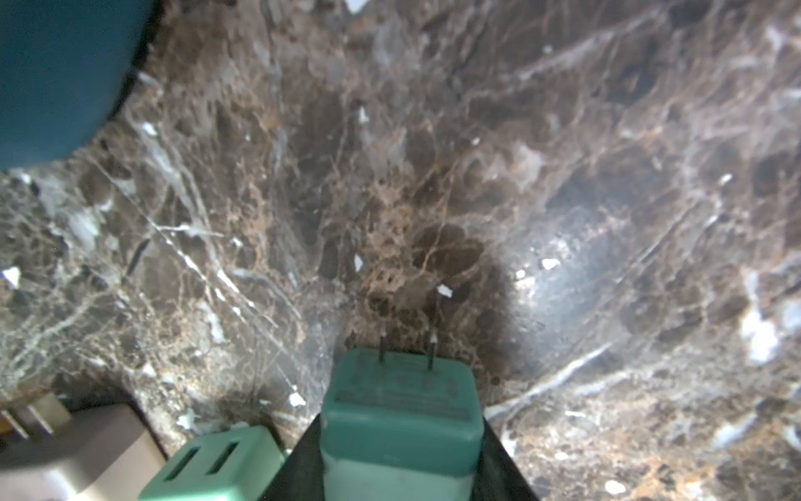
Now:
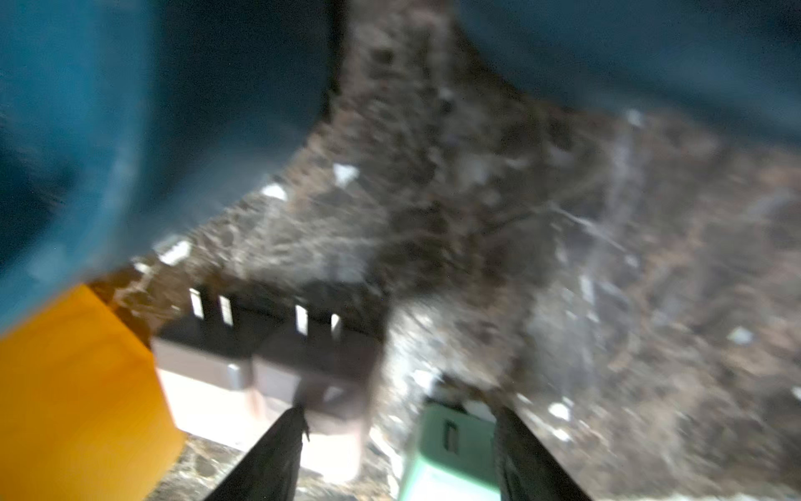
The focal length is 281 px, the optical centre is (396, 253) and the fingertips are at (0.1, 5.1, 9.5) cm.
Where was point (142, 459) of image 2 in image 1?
out of view
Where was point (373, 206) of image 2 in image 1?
[48, 291]
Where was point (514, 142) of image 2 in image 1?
[94, 191]
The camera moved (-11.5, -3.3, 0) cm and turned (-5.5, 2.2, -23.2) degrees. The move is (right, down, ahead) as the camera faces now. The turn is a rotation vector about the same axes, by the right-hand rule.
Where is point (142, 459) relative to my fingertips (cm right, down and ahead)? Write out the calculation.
In image 1: out of view, so can't triangulate
Depth ≈ 11.6 cm
Right of the camera ≈ -10.5 cm
Down from the camera ≈ 7.9 cm
From the fingertips = (right, down, depth) − fingertips = (-10.5, 7.9, 11.6) − (0.1, 5.1, 9.5) = (-10.6, 2.8, 2.1) cm
Between the fingers? no
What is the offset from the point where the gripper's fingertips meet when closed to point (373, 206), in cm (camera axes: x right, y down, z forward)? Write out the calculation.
In image 1: (48, 291)
Lens distortion: small
Corrected for the turn = (48, 291) rotated by (5.5, -2.2, 23.2) degrees = (33, 114)
Shift in x = 33 − 373 = -340 px
Pixels from centre = 33 − 396 = -363 px
Depth = (focal length × move right − pixels from centre × move ahead) ÷ shift = (281 × (-11.5) − (-363) × 0) ÷ (-340) = (-3231.5 − 0) ÷ (-340) = -3231.5 ÷ (-340) = 9.5 cm
Right of the camera = (x − centre x) × depth ÷ focal length = (373 − 396) × 9.5 ÷ 281 = -0.8 cm
Down from the camera = (y − centre y) × depth ÷ focal length = (206 − 253) × 9.5 ÷ 281 = -1.6 cm
From the fingertips = (right, down, depth) − fingertips = (-0.8, -1.6, 9.5) − (0.1, 5.1, 9.5) = (-0.9, -6.7, 0.0) cm
Between the fingers? no
